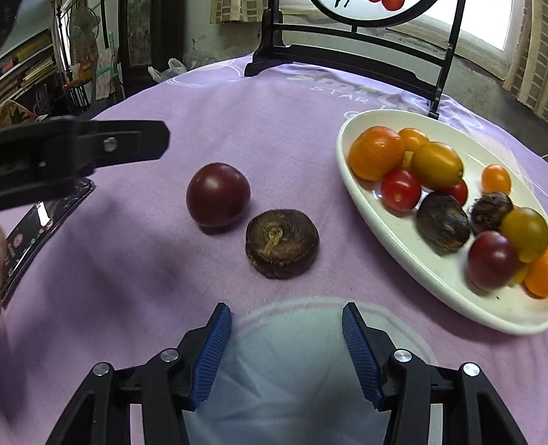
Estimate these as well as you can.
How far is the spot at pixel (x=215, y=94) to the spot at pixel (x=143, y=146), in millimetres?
281 millimetres
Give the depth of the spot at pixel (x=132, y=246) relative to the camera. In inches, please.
5.9 inches
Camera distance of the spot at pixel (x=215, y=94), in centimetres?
32.3 centimetres
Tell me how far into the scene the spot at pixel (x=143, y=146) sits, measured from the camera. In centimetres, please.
9.2 centimetres
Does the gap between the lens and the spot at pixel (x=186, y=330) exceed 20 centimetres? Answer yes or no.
no
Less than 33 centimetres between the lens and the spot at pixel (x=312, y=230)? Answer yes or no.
yes
